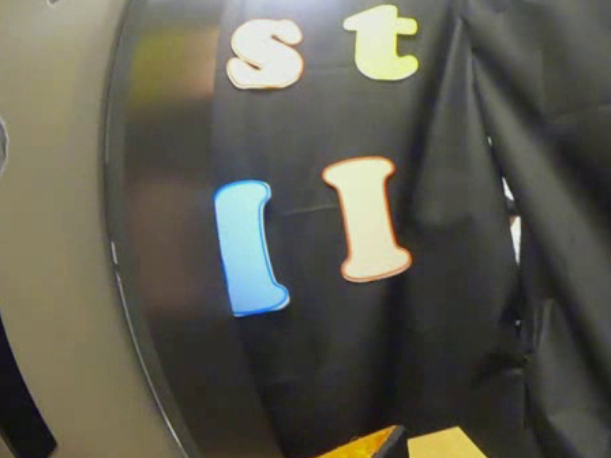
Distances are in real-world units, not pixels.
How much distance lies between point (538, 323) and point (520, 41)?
75.4cm

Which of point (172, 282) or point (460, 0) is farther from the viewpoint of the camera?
point (460, 0)

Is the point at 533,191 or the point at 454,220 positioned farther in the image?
the point at 454,220

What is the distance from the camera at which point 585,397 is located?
0.699 meters

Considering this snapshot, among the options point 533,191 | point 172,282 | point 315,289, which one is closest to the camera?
point 172,282

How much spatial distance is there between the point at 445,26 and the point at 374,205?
628 millimetres

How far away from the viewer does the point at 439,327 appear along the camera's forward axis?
953 mm

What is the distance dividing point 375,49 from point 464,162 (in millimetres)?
416

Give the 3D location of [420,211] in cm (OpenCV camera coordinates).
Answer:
(27.1, -4.6, 99.5)

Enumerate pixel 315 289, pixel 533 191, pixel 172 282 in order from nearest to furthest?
pixel 172 282 → pixel 533 191 → pixel 315 289

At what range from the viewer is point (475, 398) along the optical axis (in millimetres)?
918

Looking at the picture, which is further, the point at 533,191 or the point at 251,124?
the point at 251,124

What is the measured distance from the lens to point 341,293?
3.098 ft

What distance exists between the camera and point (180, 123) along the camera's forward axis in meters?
0.480

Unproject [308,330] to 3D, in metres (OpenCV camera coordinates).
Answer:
(-0.002, 0.242, 0.921)

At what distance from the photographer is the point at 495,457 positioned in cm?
88.0

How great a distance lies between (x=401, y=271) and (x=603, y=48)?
0.694m

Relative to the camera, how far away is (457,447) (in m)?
0.723

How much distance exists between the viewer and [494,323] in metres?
0.911

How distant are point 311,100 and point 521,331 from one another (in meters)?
0.799

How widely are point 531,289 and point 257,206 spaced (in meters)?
0.640

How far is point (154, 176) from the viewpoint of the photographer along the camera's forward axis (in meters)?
0.396

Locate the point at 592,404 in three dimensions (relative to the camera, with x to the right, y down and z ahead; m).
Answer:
(0.559, 0.427, 0.681)
